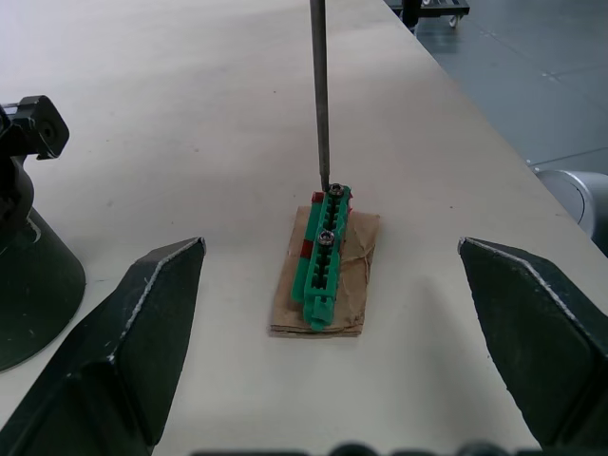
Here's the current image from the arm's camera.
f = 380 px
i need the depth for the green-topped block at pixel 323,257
The green-topped block at pixel 323,257 sits 113 mm from the camera.
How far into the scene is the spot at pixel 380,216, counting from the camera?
The camera sees the spot at pixel 380,216 at a depth of 136 mm.
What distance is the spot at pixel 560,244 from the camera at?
The z-distance from the camera to the spot at pixel 560,244 is 125 mm.
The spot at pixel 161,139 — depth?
Relative to the camera, the spot at pixel 161,139 sits at a depth of 180 mm.
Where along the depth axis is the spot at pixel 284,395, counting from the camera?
In camera coordinates, the spot at pixel 284,395 has a depth of 98 mm.
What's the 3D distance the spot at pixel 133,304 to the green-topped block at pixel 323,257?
The segment joining the spot at pixel 133,304 and the green-topped block at pixel 323,257 has a length of 60 mm.
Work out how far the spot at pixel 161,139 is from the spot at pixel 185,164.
The vector from the spot at pixel 161,139 to the spot at pixel 185,164 has a length of 27 mm.
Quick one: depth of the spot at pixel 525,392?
In camera coordinates, the spot at pixel 525,392 has a depth of 73 mm.
